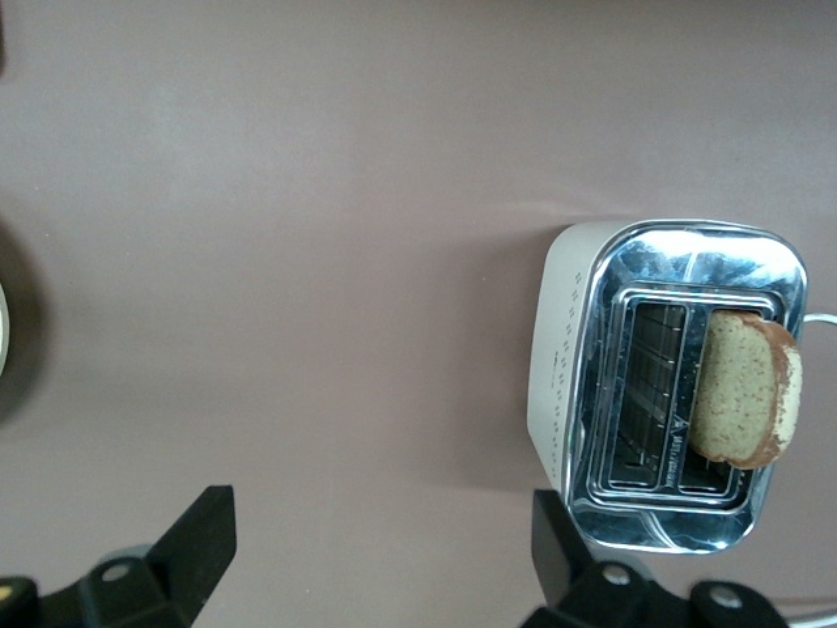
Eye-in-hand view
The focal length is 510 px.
the toaster at column 661, row 380 distance from fingertips: 28.2 cm
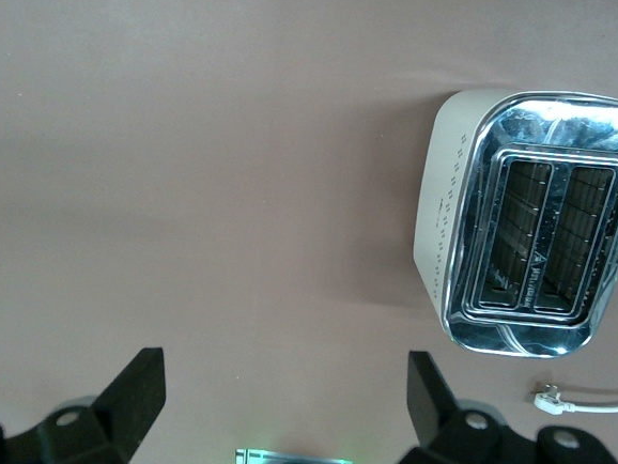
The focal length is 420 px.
the toaster at column 538, row 240 distance from fingertips: 28.8 cm
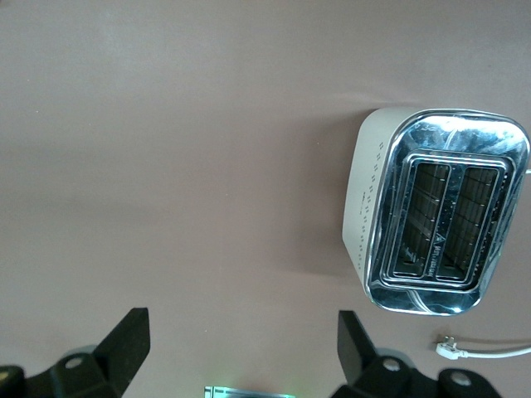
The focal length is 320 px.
the toaster at column 439, row 211 distance from fingertips: 28.6 cm
